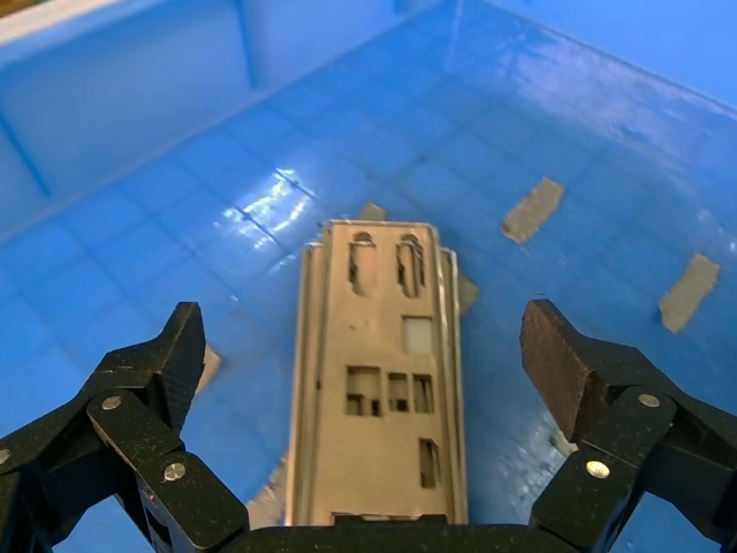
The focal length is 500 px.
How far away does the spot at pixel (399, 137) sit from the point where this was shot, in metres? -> 0.355m
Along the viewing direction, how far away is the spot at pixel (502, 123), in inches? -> 14.2in
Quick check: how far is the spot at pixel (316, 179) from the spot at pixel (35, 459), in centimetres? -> 26.3cm
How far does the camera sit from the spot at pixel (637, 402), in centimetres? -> 10.9cm
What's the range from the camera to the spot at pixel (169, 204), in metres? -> 0.315m
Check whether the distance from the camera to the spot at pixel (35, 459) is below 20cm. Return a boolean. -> true
